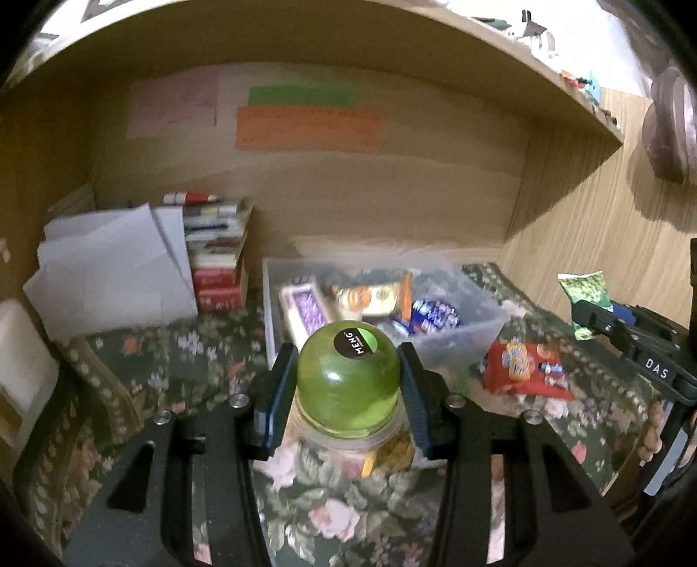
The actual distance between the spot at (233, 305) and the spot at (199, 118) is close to 10.2 inches.
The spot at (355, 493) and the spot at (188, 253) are 11.5 inches apart.
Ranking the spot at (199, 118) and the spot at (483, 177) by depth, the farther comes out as the spot at (483, 177).
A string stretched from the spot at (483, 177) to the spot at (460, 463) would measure 19.3 inches.
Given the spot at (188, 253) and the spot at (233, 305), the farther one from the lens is the spot at (233, 305).
